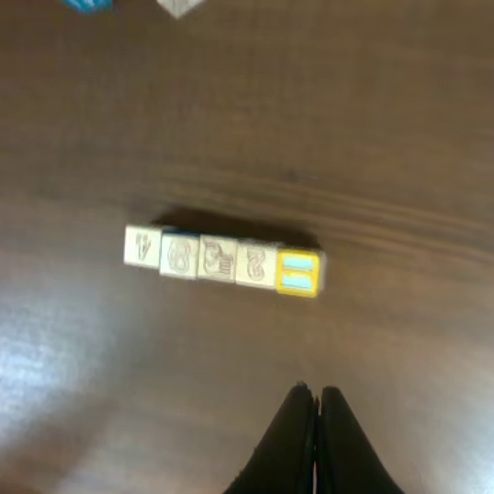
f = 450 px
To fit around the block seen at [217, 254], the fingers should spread 0.028 m.
